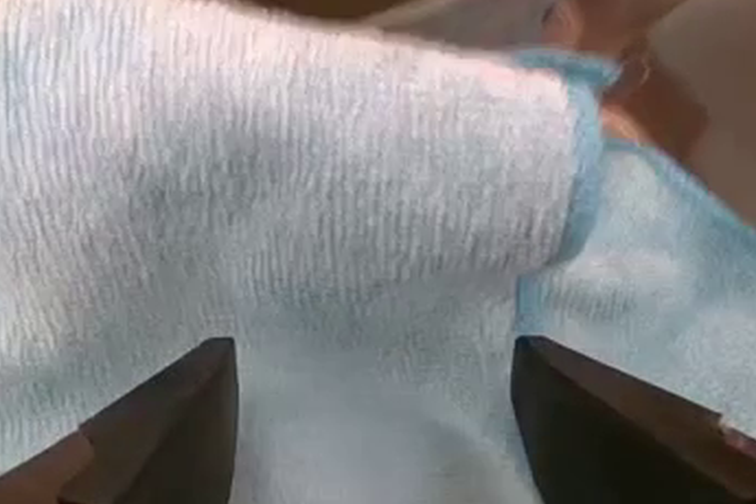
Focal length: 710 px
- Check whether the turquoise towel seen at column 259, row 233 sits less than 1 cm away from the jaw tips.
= No.
